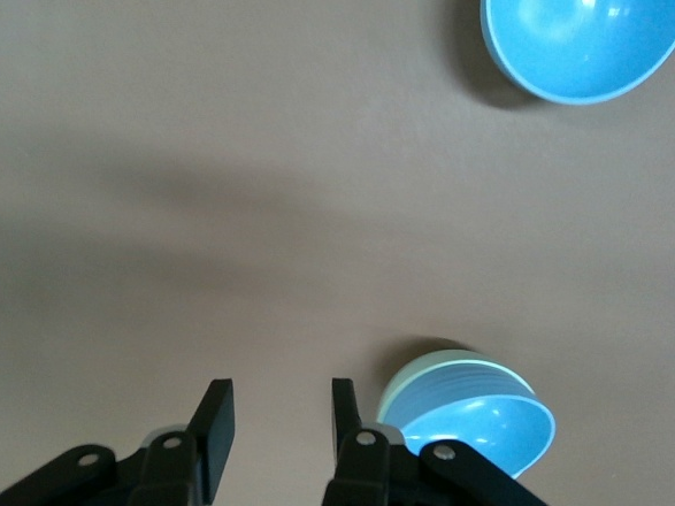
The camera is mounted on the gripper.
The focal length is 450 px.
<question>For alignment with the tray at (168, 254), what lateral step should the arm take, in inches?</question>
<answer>I don't see any tray in this image.</answer>
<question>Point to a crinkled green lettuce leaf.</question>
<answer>I can't tell, because I don't see any crinkled green lettuce leaf.</answer>
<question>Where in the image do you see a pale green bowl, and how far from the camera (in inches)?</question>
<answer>(416, 378), 13 inches</answer>
